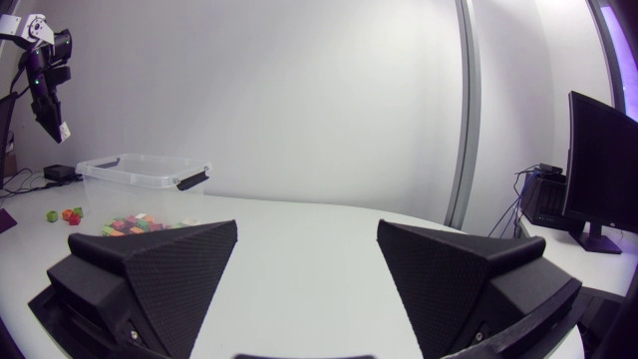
- the spot at (481, 56) depth from viewpoint: 30.6 inches
- the spot at (301, 321) depth from viewpoint: 10.4 inches
- measured depth of the spot at (366, 162): 32.3 inches
- farthest of the spot at (276, 75) and the spot at (219, 347): the spot at (276, 75)
- the spot at (309, 231) depth: 22.5 inches
- distance from camera to the spot at (410, 285): 2.8 inches
